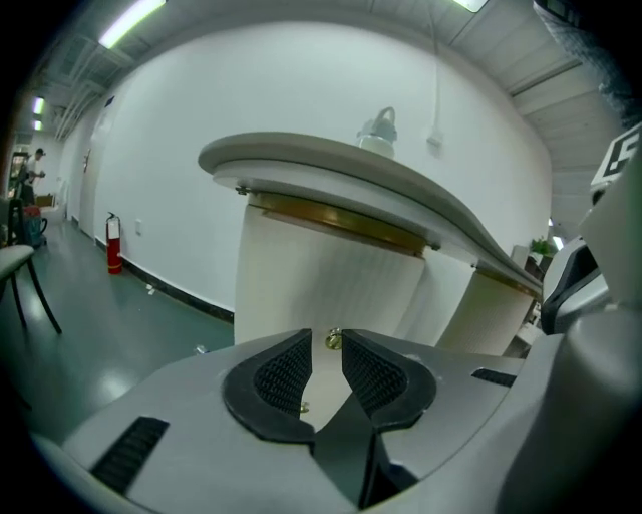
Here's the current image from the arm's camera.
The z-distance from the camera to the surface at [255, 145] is 9.3 centimetres.
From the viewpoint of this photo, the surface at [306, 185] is 9.5 centimetres away.
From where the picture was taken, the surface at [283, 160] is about 9.1 centimetres away.
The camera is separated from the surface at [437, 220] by 10.1 centimetres.
